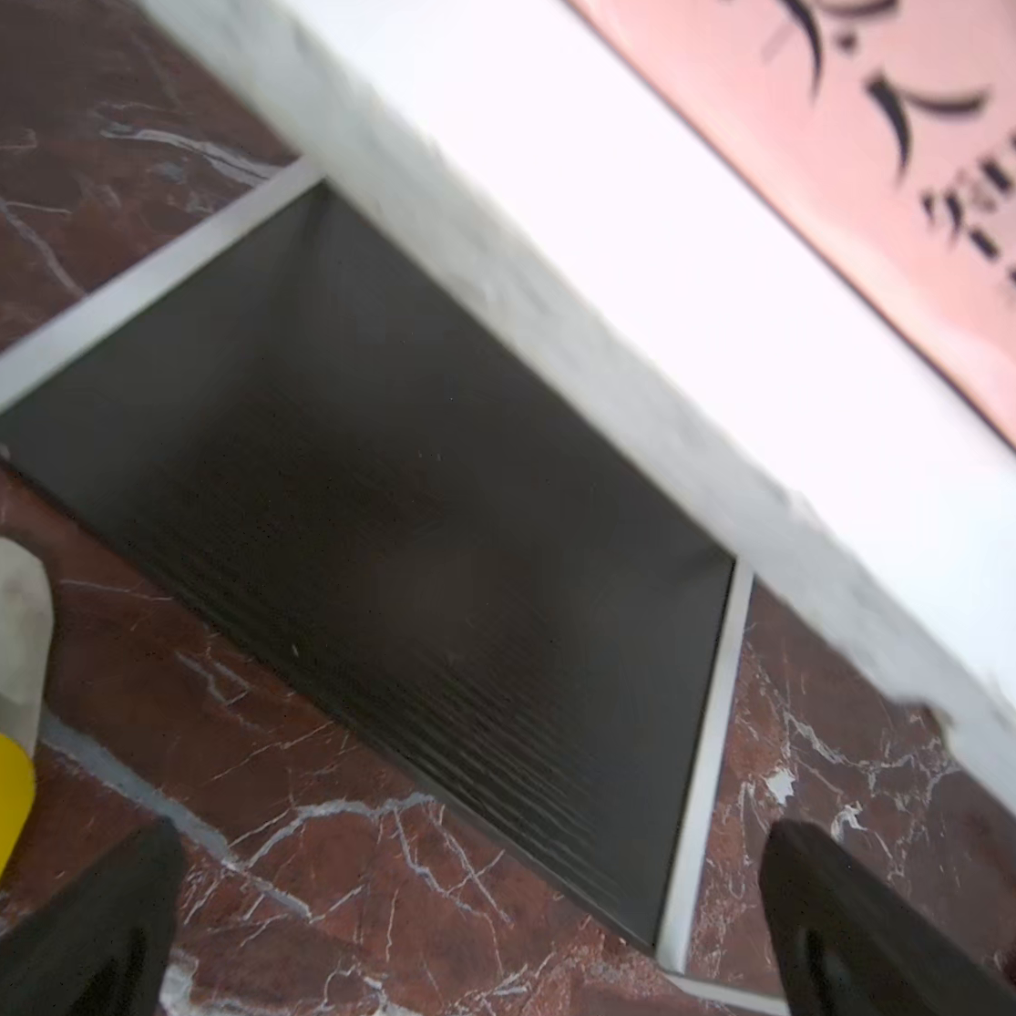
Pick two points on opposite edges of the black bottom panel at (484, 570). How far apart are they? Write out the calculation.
Physical size ~ 28.7 cm
Endpoints: (143, 309), (700, 736)
Apparent size = sqrt((700 - 143)**2 + (736 - 309)**2) = 702 px
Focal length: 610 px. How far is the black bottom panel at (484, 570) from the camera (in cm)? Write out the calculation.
Depth = focal length * physical size / apparent size = 610 * 28.7 / 702 = 24.9 cm
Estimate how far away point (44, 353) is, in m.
0.204
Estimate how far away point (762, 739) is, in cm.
30.2
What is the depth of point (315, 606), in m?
0.218
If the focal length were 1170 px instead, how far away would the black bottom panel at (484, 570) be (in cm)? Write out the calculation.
Depth = focal length * physical size / apparent size = 1170 * 28.7 / 702 = 47.8 cm
